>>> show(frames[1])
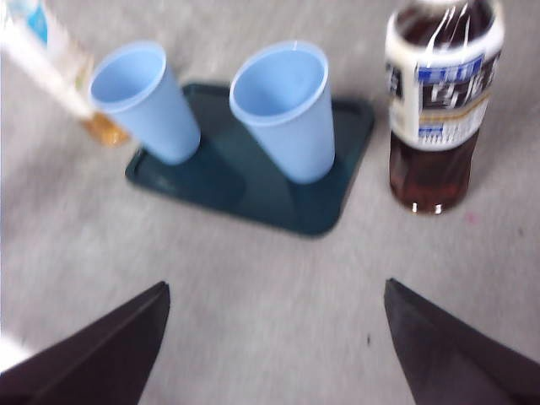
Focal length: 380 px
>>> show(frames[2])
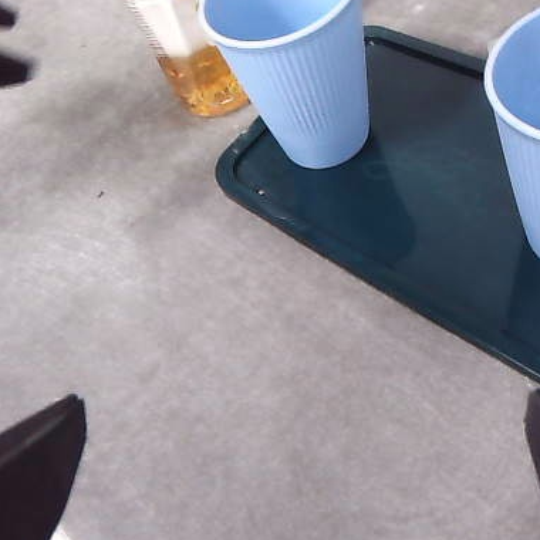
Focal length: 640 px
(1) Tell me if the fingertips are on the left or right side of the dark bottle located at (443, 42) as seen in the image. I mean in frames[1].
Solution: left
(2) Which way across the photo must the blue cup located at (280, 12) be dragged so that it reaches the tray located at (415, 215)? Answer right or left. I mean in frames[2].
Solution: right
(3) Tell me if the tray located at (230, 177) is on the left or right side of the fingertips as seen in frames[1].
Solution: left
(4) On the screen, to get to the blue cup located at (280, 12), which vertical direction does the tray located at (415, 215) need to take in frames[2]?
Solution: up
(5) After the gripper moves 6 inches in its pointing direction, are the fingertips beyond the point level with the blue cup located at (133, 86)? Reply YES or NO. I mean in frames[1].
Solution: NO
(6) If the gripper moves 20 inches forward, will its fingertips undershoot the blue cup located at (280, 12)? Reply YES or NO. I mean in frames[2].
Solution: NO
